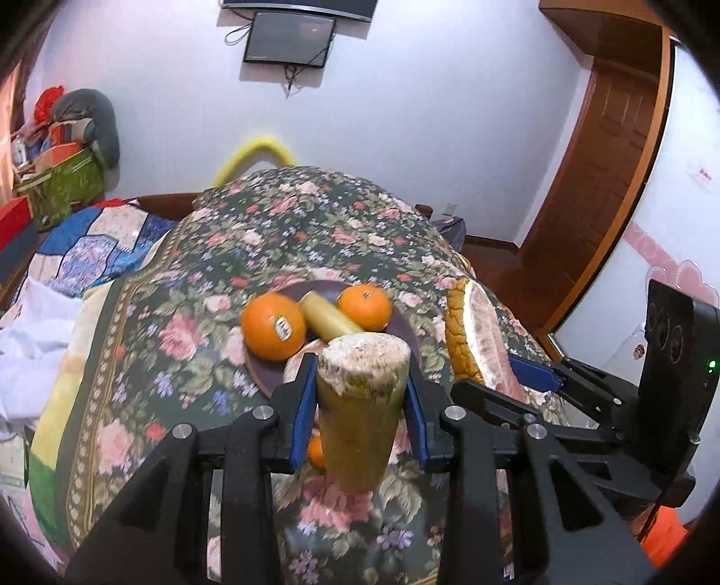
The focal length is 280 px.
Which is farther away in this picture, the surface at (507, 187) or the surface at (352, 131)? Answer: surface at (507, 187)
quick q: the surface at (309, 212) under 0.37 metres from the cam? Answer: no
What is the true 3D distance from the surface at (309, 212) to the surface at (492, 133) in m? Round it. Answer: 1.6
